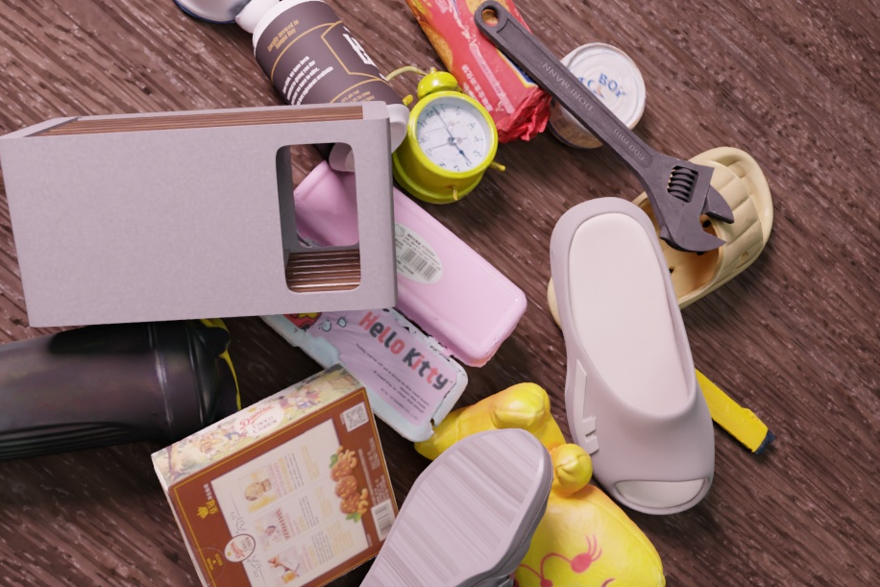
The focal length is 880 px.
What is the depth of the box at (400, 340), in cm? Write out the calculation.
Edges: (296, 187), (496, 351)
Real size across the line of sight ≈ 19.7 cm
Size in the image = √((496 − 296)² + (351 − 187)²) = 259 px
Depth = focal length × real size / size in the image = 880 × 19.7 / 259 = 66.9 cm
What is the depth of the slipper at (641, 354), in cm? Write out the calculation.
Edges: (577, 204), (665, 514)
Real size across the line of sight ≈ 25.0 cm
Size in the image = √((665 − 577)² + (514 − 204)²) = 322 px
Depth = focal length × real size / size in the image = 880 × 25.0 / 322 = 68.3 cm
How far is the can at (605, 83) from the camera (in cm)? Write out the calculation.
Edges: (597, 42), (597, 148)
Real size across the line of sight ≈ 9.2 cm
Size in the image = 148 − 42 = 106 px
Depth = focal length × real size / size in the image = 880 × 9.2 / 106 = 76.4 cm
